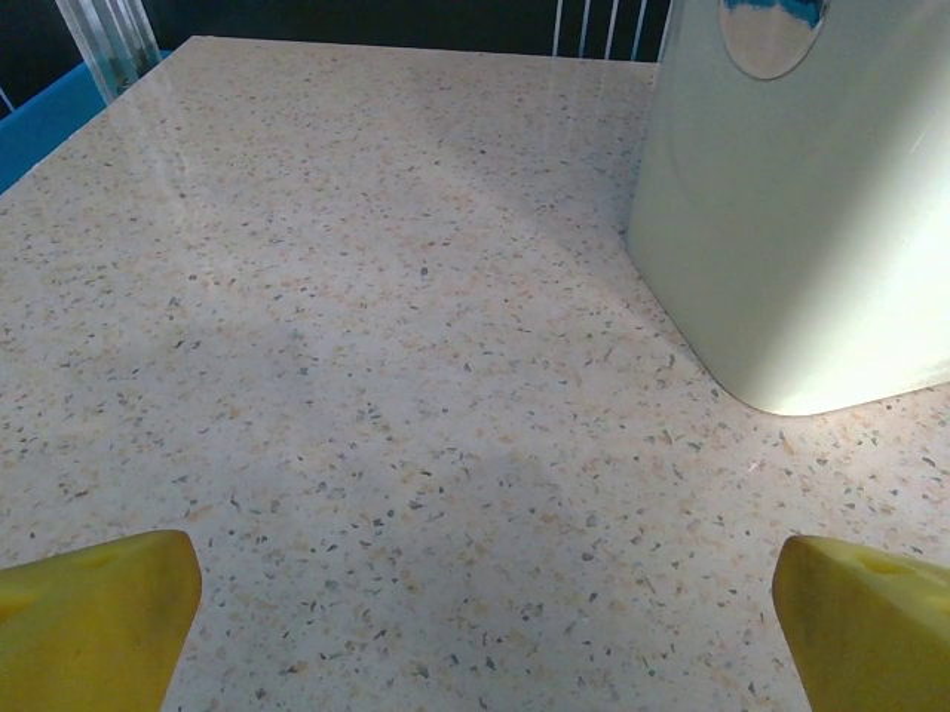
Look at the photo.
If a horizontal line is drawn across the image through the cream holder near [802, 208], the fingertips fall below it.
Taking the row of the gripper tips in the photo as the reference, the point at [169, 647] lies below it.
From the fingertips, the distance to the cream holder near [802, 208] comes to 5.1in.
